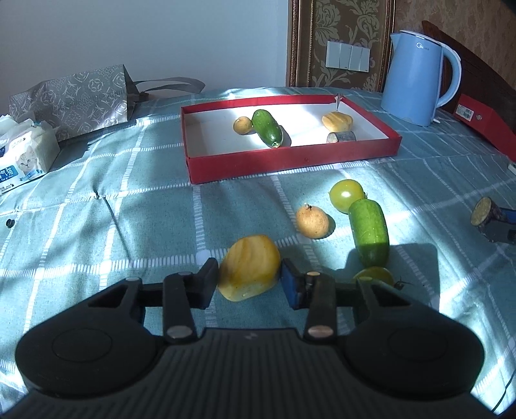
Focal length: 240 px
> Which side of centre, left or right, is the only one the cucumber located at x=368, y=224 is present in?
right
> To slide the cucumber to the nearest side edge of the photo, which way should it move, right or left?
right
